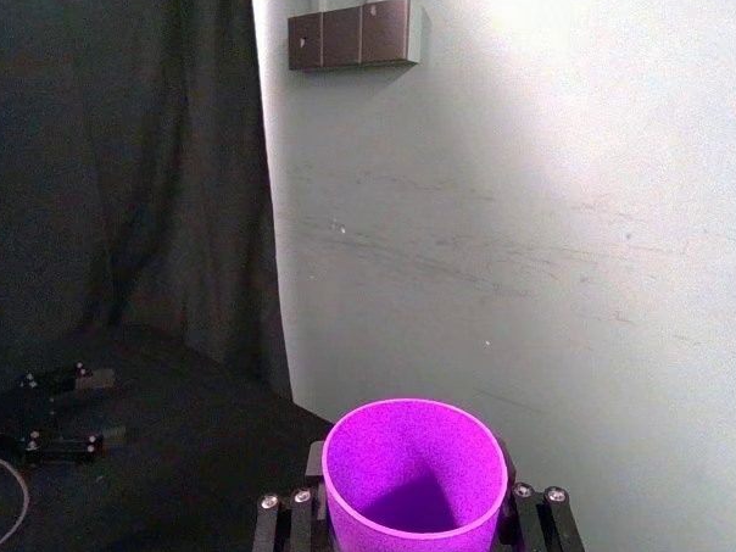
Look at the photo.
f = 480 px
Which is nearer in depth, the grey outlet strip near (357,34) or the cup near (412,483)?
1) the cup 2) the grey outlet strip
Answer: 1
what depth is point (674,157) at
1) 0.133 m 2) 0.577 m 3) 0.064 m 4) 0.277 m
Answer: 2
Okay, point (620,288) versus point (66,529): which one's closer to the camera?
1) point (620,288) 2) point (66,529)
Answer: 2
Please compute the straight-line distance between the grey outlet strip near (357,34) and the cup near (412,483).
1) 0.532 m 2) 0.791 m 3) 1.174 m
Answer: 2
